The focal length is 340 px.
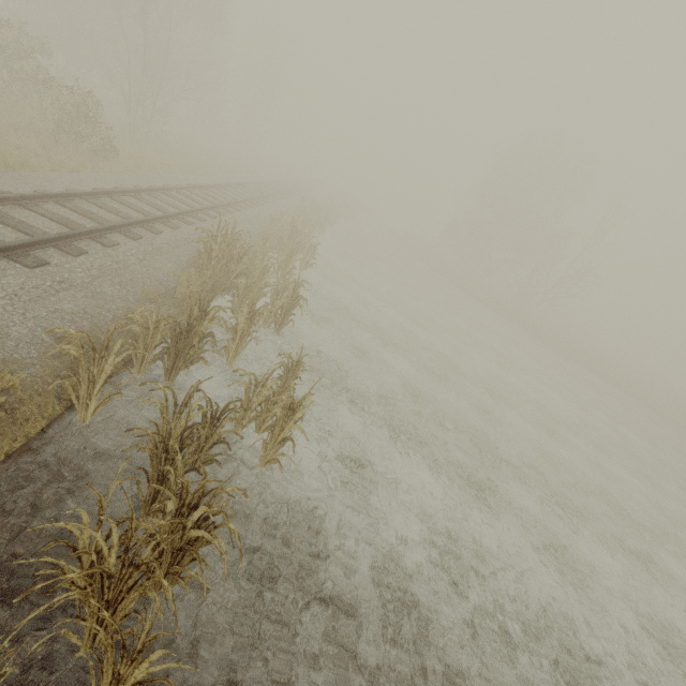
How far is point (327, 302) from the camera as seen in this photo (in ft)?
46.4

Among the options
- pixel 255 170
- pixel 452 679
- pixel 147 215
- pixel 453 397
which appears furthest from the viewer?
pixel 255 170

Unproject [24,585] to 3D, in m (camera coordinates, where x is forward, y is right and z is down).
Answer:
(3.36, -3.13, 2.38)

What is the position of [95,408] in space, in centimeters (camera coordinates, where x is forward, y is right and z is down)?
(493, -355, 95)

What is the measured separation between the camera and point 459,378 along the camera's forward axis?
556 inches

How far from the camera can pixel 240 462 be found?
5734mm

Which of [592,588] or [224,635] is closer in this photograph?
[224,635]

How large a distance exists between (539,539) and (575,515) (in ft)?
8.33

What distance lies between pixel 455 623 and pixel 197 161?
26771 millimetres

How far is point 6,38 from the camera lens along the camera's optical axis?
1334cm

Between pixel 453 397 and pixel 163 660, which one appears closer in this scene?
pixel 163 660

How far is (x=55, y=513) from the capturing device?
395 centimetres

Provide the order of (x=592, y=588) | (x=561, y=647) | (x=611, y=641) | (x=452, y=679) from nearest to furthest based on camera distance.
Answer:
(x=452, y=679) → (x=561, y=647) → (x=611, y=641) → (x=592, y=588)

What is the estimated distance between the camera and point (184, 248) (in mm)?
10094

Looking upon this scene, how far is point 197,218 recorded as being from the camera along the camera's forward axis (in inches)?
480

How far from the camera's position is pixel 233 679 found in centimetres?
354

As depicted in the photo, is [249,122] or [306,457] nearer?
[306,457]

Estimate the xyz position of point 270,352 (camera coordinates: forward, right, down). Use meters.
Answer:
(8.97, -1.89, 0.24)

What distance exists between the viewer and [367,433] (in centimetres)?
808

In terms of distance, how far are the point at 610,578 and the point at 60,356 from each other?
1197 centimetres

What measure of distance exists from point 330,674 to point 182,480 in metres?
3.05
